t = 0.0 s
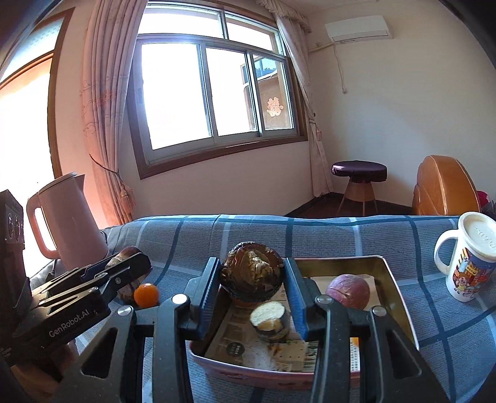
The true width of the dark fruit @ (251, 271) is 0.037 meters.
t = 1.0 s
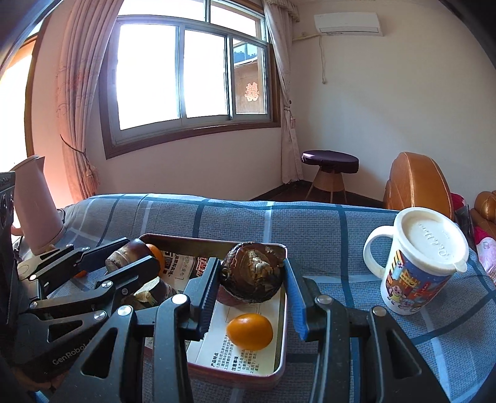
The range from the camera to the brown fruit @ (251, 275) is 0.104 meters.
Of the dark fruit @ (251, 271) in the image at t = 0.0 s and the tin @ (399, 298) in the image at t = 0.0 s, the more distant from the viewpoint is the tin.
